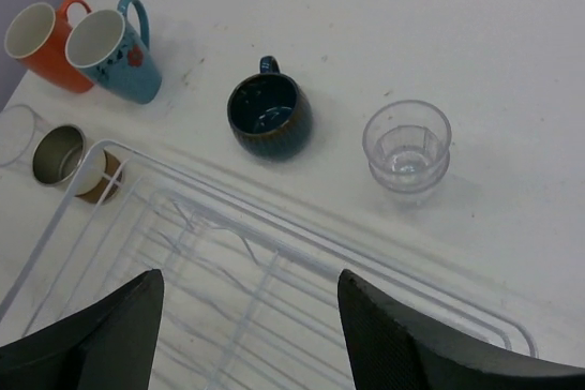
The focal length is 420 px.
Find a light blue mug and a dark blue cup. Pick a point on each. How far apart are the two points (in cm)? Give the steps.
Light blue mug: at (108, 63), depth ≈ 46.8 cm
Dark blue cup: at (268, 107), depth ≈ 47.2 cm
Difference in the image plane ≈ 18.5 cm
Depth difference = 47.2 - 46.8 = 0.4 cm
Straight-line distance = √(difference in the image plane² + depth difference²) = √(18.5² + 0.4²) = 18.5 cm
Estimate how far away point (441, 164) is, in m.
0.321
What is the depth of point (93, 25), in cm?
49.8
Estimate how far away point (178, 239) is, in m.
0.474
